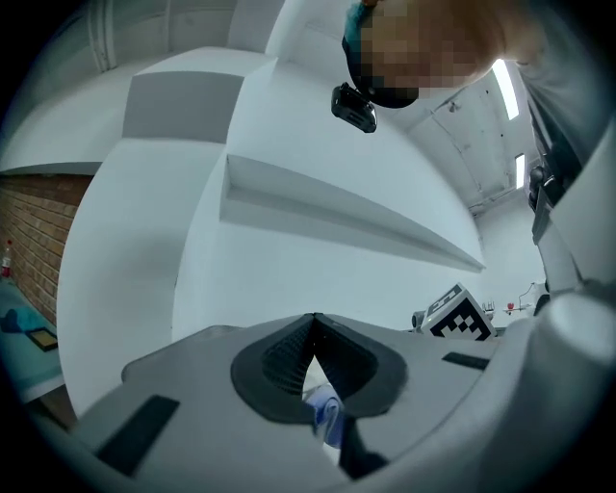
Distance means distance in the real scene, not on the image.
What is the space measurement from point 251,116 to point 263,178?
0.259 m

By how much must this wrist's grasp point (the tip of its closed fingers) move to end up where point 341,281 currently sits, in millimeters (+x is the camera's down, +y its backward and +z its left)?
(95, -456, -116)

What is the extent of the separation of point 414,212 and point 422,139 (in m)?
1.786

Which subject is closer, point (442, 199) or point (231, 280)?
point (231, 280)

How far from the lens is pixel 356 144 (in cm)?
63.9

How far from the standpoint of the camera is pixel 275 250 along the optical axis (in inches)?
19.35

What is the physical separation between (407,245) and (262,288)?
893 mm

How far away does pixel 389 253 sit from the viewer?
28.97 inches

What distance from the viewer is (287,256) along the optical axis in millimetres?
503

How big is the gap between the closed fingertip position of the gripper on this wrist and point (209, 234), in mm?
384

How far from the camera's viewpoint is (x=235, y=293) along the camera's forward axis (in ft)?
1.320

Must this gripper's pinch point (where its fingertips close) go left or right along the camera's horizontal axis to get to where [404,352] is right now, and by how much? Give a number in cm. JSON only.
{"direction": "right", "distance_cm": 3.7}

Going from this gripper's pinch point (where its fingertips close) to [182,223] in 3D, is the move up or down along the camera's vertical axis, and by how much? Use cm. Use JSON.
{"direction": "up", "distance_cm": 9.5}

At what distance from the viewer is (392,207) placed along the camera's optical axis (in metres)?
0.596

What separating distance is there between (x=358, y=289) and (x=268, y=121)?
0.763m

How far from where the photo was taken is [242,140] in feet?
1.211

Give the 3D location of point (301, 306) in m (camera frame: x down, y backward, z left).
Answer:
(0.213, -0.475, 0.029)

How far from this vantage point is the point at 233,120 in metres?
0.297

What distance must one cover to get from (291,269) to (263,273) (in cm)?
9.7

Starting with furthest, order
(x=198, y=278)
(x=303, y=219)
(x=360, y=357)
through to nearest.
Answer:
(x=303, y=219), (x=198, y=278), (x=360, y=357)

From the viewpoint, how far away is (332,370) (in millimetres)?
82

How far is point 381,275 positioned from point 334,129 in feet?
2.504

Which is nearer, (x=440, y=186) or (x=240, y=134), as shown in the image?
(x=240, y=134)

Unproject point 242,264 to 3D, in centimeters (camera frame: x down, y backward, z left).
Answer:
(6.2, -43.4, 21.6)

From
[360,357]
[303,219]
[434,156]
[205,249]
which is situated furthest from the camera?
[434,156]

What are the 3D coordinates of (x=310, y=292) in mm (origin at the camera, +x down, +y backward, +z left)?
(169, -502, 0)

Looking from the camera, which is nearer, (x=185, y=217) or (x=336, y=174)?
(x=185, y=217)
